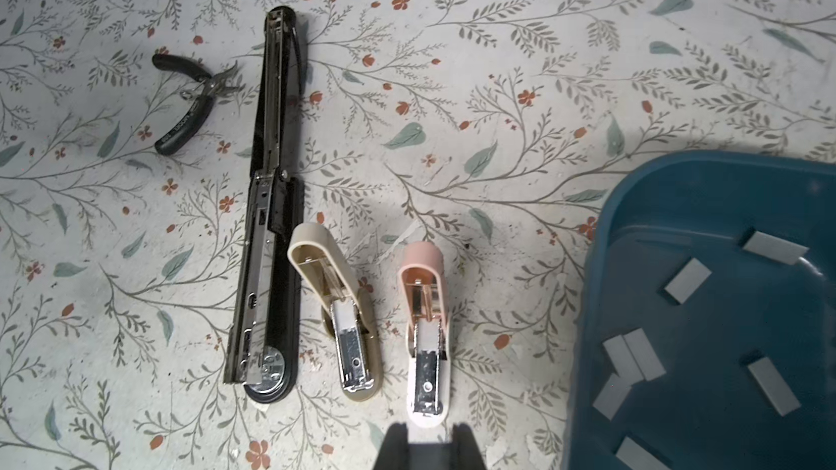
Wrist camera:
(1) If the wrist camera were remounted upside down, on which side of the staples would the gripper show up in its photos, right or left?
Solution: right
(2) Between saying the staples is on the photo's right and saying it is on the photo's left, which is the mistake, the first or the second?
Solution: the second
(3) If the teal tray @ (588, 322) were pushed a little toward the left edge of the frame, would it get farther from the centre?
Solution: no
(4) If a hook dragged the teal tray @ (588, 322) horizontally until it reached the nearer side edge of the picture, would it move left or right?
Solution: right
